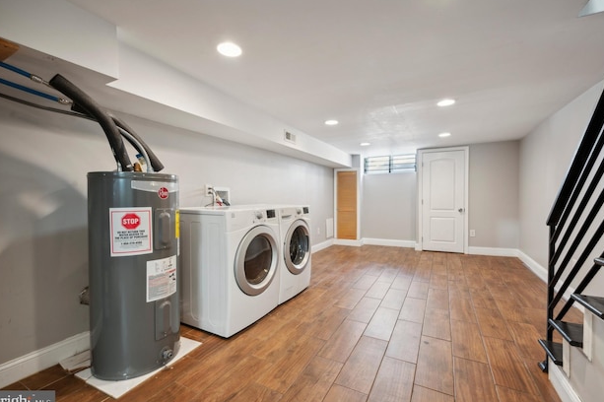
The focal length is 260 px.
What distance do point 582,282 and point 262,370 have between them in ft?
5.86

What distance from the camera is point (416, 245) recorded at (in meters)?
5.20

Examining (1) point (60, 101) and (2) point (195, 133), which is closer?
(1) point (60, 101)

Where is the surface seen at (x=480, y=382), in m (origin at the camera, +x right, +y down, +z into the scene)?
(1.03, 1.05, 1.49)

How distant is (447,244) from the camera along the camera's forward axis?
16.2 feet

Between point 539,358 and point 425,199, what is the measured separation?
372 centimetres

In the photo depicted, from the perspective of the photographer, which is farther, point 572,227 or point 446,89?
point 446,89

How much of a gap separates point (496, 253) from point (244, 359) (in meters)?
4.84

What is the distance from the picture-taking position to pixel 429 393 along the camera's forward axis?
1.41m

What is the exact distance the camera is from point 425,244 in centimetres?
514

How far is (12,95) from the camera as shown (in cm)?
155

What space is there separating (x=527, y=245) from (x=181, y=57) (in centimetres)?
509

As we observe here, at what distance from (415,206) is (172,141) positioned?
4.70 metres

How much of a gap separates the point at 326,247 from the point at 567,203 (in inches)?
165

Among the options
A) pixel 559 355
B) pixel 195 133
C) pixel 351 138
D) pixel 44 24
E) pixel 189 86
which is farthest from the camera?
pixel 351 138

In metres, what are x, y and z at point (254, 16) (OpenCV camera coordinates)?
(-0.25, -0.97, 1.37)

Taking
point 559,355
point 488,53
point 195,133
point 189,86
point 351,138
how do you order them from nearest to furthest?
point 559,355 < point 488,53 < point 189,86 < point 195,133 < point 351,138

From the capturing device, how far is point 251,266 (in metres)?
2.26

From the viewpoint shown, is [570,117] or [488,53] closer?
[488,53]

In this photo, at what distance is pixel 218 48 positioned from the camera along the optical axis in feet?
5.50

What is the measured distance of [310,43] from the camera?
5.31 ft

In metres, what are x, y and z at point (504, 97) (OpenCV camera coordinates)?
(1.93, -0.99, 2.46)

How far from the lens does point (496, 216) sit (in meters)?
4.63
